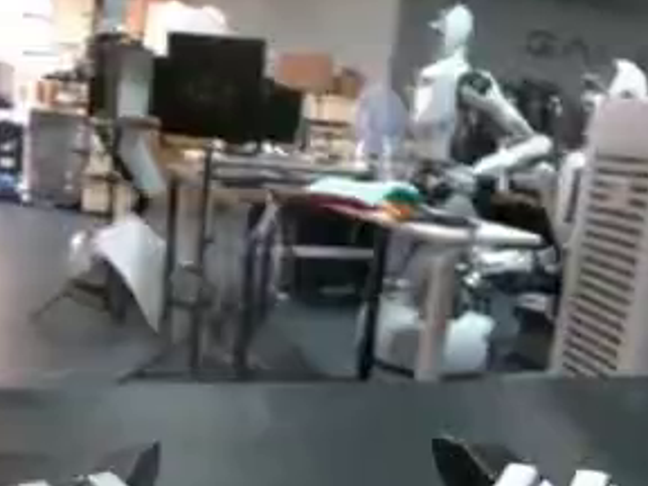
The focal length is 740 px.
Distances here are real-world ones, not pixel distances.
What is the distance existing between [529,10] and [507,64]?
57.7cm

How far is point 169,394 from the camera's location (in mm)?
638

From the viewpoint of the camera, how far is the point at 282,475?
52.6 centimetres

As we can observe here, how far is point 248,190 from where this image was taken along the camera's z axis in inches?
96.54

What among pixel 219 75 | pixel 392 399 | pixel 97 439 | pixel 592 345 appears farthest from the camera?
pixel 219 75

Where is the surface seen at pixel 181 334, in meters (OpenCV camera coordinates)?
(-0.658, 0.418, 3.350)

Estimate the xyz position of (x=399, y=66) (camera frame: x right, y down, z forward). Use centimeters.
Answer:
(77.4, -185.2, 801.0)

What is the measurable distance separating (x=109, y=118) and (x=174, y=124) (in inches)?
31.95

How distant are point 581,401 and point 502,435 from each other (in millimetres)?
149

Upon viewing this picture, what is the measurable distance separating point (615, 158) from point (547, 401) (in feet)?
3.422

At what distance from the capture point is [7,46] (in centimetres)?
685.8

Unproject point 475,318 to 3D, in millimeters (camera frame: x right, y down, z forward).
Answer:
(637, 323, 3203)

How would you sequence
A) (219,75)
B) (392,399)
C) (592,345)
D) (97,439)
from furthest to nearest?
(219,75) > (592,345) > (392,399) > (97,439)

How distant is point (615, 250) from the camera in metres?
1.626

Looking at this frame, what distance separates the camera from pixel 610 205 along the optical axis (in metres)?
1.660

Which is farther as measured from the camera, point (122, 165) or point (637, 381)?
point (122, 165)

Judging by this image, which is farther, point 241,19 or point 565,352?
point 241,19

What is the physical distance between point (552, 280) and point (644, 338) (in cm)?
40.6

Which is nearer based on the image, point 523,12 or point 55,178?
point 55,178

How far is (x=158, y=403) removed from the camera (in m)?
0.620

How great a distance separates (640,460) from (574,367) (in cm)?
114.4

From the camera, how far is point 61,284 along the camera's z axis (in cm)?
395.1

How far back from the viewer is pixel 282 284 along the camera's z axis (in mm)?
4436
